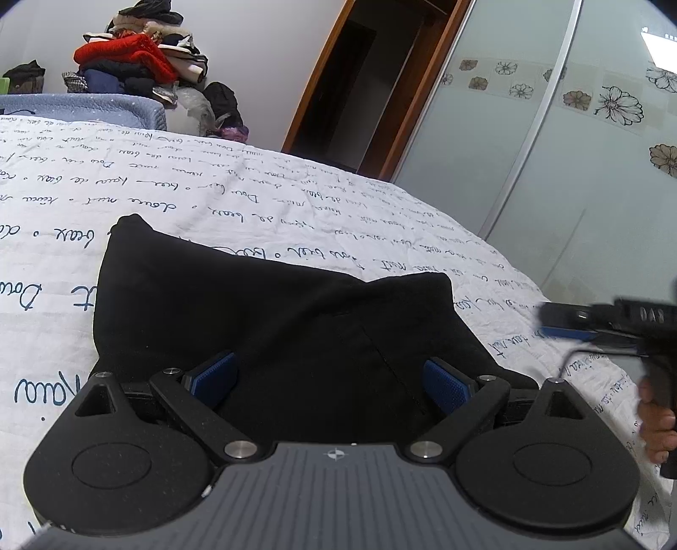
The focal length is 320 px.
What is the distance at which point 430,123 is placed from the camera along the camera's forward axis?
1357 millimetres

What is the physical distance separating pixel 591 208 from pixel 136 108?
4.575 ft

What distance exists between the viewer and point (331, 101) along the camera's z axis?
324.2cm

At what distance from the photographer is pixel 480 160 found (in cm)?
104.0

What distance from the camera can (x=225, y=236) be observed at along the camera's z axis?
256 millimetres

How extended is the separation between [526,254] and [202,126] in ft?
6.23

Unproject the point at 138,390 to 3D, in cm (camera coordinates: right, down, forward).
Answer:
(-6.3, 3.4, 8.2)

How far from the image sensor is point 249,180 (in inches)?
16.05

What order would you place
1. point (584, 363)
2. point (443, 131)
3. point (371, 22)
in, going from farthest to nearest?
point (371, 22) > point (443, 131) > point (584, 363)

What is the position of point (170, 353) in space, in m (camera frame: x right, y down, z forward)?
(-0.075, 0.032, 0.128)

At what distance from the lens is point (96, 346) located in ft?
0.36

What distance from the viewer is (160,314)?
13.6 centimetres

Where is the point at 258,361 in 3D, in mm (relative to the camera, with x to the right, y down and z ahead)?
(-35, 36, 141)

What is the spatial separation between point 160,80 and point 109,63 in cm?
37.0

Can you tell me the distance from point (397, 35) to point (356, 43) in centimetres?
49.7

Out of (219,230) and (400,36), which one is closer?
(219,230)

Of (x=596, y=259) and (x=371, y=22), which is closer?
(x=596, y=259)

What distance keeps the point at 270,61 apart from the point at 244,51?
0.23 meters

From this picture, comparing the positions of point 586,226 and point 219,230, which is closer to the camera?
point 219,230

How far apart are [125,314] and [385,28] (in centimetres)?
350.7

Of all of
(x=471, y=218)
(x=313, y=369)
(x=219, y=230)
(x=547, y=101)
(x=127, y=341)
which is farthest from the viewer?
(x=471, y=218)

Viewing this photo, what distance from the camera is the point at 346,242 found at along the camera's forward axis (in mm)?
348

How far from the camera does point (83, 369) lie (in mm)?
103
